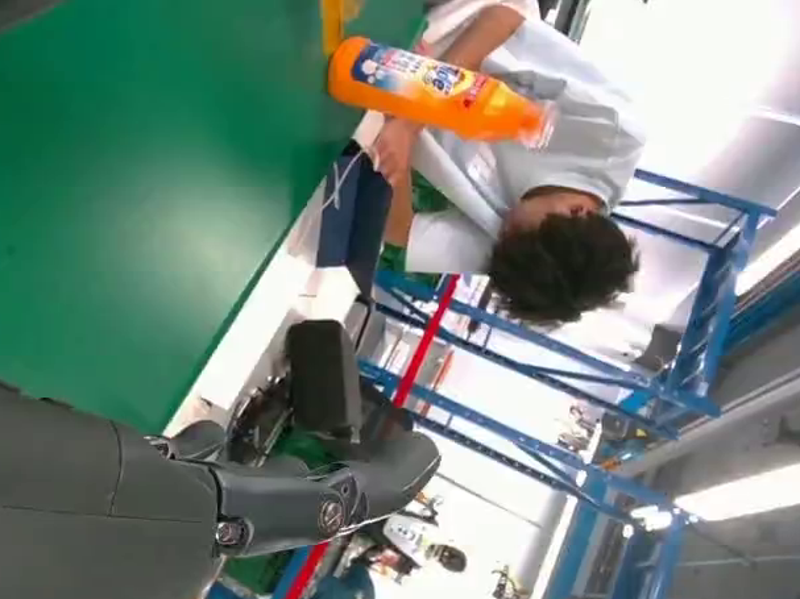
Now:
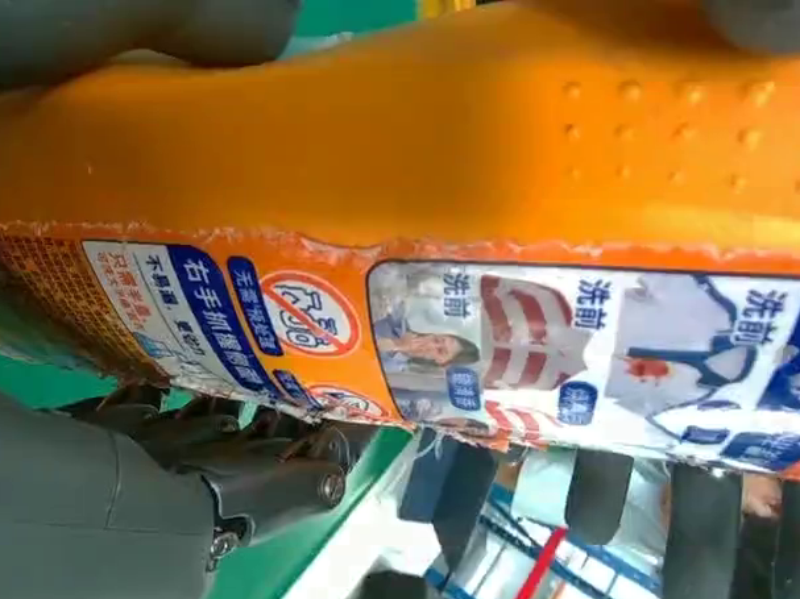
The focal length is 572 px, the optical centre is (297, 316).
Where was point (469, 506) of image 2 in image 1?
[368, 249]
